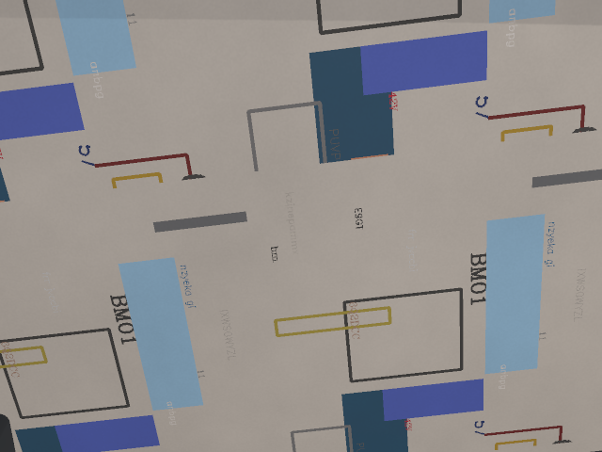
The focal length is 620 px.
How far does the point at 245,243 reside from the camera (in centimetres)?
19.9

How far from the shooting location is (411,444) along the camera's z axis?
234 mm

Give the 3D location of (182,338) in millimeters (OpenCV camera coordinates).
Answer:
(-41, 39, 211)

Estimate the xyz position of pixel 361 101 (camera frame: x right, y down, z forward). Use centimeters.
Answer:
(1.8, -3.7, 18.4)

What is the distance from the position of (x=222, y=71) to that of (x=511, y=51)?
0.083 m

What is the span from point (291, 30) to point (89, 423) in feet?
0.506

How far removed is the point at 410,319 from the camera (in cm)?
21.4

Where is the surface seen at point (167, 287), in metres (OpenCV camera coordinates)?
(-0.044, 0.020, 0.204)

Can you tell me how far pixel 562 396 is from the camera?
230 mm

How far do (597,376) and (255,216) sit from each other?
0.449 ft

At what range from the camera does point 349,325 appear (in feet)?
0.699

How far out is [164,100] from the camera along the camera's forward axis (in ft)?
0.593

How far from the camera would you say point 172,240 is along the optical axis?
0.648 feet

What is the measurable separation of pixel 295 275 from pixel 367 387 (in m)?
0.052

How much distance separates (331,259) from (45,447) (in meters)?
0.128

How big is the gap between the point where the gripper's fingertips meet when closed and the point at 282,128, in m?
0.109

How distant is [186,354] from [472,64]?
0.432 feet

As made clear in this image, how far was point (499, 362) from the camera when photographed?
0.730 feet

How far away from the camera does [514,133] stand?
0.191 meters
